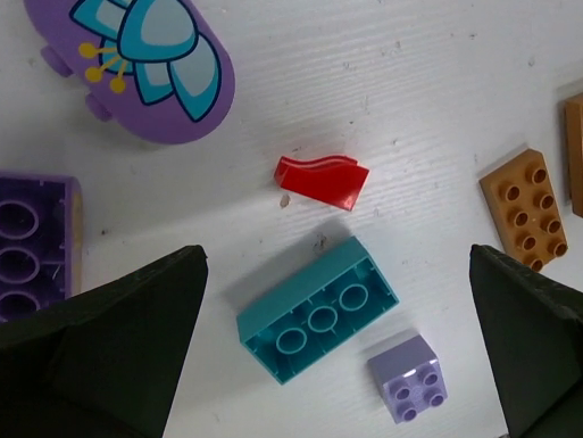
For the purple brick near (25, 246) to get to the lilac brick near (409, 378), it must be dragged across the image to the right.
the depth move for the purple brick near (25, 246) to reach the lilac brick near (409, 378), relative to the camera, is farther
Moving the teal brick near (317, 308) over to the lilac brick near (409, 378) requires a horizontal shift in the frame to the right.
